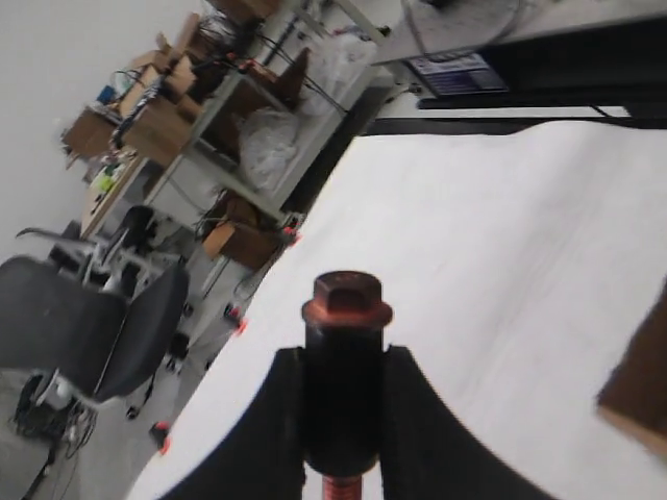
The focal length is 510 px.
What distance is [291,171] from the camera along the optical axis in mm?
2797

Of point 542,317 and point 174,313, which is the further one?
point 174,313

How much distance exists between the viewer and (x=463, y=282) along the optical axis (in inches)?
15.85

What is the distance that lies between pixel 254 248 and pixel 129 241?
38.45 inches

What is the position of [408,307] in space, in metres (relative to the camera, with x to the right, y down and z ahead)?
(0.060, 0.068, 0.436)

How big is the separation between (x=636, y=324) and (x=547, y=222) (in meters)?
0.11

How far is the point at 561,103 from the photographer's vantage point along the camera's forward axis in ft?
1.53

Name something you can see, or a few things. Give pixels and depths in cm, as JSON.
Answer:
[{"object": "bolt", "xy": [346, 303], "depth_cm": 10.3}, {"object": "black sleeve", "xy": [340, 402], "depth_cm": 10.3}]

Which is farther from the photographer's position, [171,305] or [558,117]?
[171,305]

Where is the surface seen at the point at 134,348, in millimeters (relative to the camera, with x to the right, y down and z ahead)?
(-862, 510, 2188)

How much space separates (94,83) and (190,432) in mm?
3598

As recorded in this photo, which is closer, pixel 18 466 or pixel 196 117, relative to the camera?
pixel 196 117

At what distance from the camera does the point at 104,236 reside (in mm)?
3285

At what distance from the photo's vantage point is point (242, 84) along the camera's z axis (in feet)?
10.23

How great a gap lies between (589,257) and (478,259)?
89 mm

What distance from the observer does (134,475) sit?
2499 mm

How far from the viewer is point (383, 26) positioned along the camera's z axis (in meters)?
3.32

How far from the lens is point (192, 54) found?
262.9 cm
